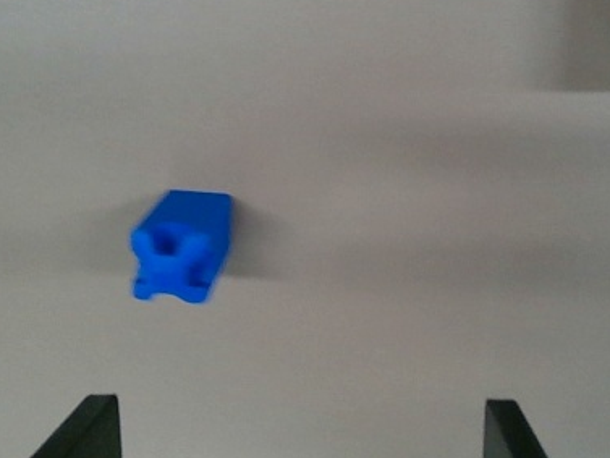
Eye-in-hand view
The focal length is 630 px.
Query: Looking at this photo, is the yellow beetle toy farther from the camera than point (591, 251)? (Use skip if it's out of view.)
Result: skip
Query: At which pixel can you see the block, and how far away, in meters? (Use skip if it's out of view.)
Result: (180, 248), 0.38m
